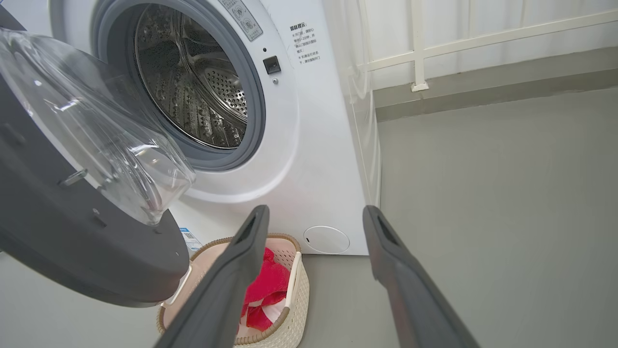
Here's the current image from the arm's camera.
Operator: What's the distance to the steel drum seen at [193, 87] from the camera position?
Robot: around 726 mm
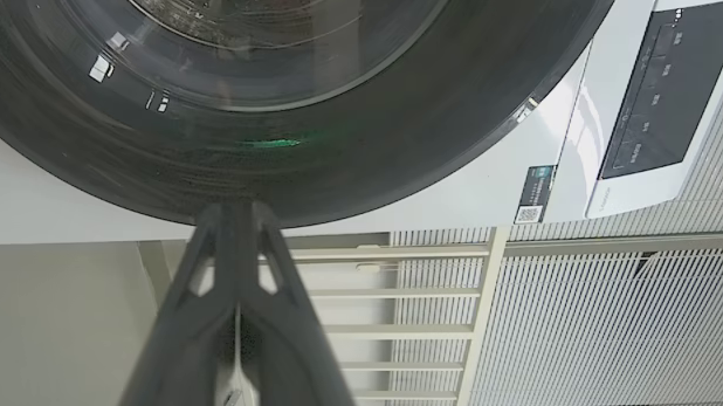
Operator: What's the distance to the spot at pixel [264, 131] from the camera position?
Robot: around 425 mm
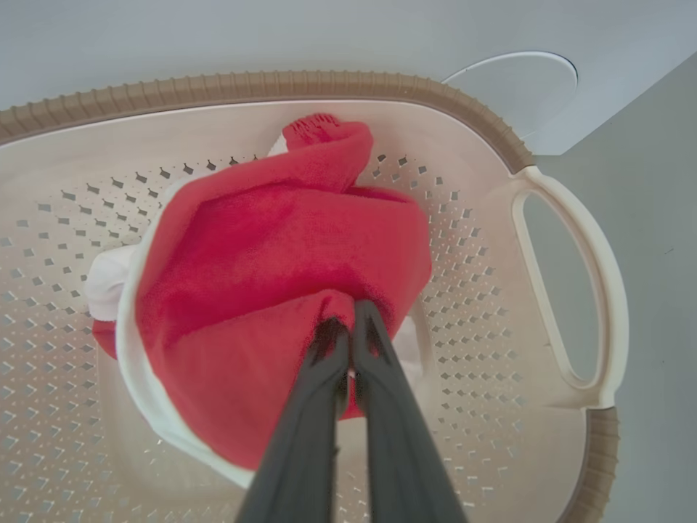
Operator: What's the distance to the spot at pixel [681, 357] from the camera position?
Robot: around 326 mm
